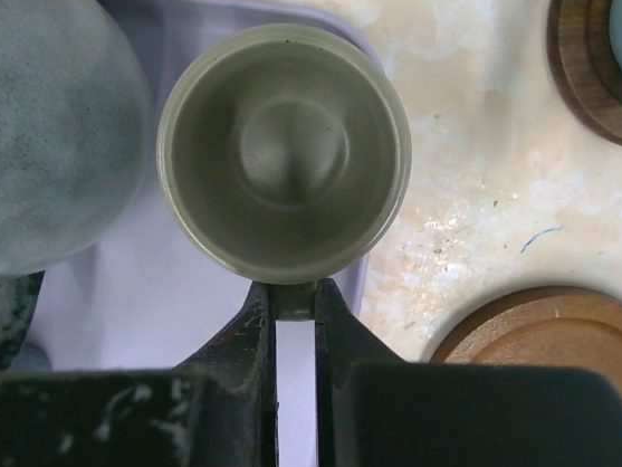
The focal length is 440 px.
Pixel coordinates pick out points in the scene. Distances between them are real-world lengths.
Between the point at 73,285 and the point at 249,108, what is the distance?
0.112 m

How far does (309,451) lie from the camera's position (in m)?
0.193

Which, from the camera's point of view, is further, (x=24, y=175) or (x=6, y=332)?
(x=6, y=332)

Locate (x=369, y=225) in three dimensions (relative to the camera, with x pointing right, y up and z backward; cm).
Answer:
(1.6, 0.2, -11.7)

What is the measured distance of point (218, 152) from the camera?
0.133m

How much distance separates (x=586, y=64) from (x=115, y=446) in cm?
18.1

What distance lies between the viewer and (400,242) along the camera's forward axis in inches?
6.89

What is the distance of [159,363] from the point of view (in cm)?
18.9

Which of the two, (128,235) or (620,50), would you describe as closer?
(620,50)

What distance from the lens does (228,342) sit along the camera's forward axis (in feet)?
0.296

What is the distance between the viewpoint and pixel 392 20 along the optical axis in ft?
0.516

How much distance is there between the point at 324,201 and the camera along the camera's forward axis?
5.52 inches

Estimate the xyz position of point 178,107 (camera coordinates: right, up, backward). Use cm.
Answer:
(-3.4, 3.2, -11.0)

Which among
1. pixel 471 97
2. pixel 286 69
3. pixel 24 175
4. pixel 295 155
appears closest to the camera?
pixel 24 175

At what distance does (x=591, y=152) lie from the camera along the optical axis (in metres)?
0.164

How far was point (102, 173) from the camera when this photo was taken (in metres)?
0.116

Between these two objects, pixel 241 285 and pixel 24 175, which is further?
pixel 241 285

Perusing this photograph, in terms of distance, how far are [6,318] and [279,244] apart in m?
0.102

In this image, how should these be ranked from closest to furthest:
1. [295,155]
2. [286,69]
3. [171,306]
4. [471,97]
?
[286,69], [295,155], [471,97], [171,306]

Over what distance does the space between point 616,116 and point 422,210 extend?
7.6 cm

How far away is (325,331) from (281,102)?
74 mm

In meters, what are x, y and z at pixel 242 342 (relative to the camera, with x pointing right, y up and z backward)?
(-0.014, -0.022, -0.090)
